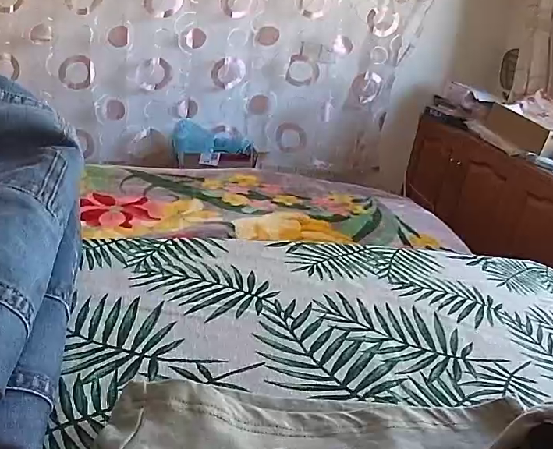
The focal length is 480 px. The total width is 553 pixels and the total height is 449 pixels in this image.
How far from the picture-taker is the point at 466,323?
352 mm

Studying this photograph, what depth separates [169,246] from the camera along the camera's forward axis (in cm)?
38.9

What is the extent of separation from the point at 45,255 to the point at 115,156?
184.9 centimetres

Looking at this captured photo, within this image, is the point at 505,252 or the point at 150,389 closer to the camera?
the point at 150,389

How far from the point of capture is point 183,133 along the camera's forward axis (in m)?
1.976

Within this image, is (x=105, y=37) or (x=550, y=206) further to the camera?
(x=105, y=37)

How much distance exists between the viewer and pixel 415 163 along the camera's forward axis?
2260 millimetres

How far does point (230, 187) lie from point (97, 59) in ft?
3.107

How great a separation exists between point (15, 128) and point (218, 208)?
892 millimetres

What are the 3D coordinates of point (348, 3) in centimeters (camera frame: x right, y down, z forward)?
(28.1, -97.6, 193.3)

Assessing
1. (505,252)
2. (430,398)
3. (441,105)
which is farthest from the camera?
(441,105)

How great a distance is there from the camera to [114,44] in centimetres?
178.4

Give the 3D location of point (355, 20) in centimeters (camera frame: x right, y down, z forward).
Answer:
(31.5, -90.7, 196.8)

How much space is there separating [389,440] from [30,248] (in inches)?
7.63

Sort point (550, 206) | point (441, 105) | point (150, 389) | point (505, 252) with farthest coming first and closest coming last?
point (441, 105) → point (505, 252) → point (550, 206) → point (150, 389)

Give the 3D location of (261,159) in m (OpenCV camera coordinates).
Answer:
(-0.066, -0.289, 2.124)

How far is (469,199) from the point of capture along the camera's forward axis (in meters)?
1.891

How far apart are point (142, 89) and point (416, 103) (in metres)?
1.227

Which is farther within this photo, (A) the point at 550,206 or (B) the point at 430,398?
(A) the point at 550,206

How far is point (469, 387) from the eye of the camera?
0.901ft

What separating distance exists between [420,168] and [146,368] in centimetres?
214.0

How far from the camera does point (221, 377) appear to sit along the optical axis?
25.2cm

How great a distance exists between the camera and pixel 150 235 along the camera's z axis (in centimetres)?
99.6
